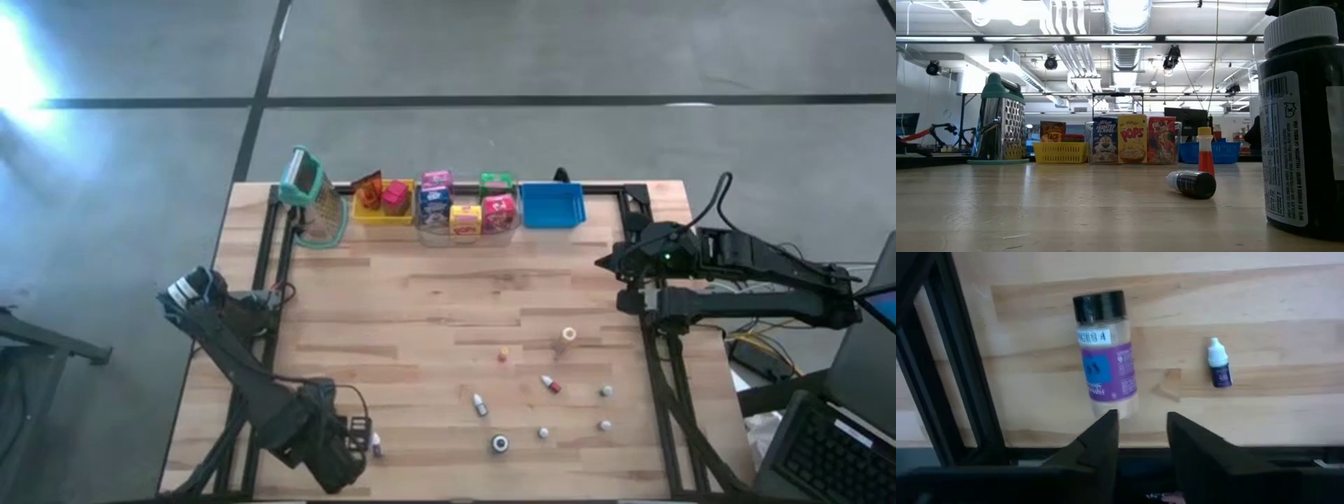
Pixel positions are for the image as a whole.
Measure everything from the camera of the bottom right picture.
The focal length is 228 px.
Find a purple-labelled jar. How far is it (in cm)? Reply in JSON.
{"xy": [1103, 355], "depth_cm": 18.6}
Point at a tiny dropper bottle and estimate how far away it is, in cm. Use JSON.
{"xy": [1218, 363], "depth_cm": 21.3}
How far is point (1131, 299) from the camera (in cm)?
21.3
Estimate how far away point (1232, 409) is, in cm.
24.5
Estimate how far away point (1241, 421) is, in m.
0.249
